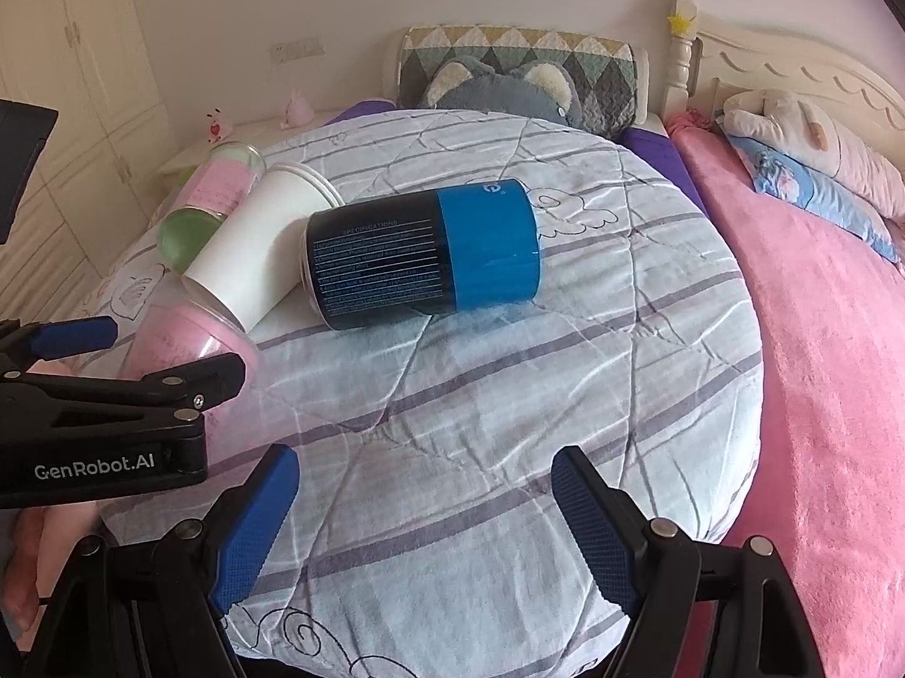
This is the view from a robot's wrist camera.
**Question:** The white paper cup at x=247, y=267 sits toward which compass direction, west or east, if this photo was taken with the camera level and looking south?
Options: west | east
**Answer:** east

**Question:** Which half of the frame is the better place to drop a tool that must not touch the white paper cup, right or left?
Options: right | left
**Answer:** right

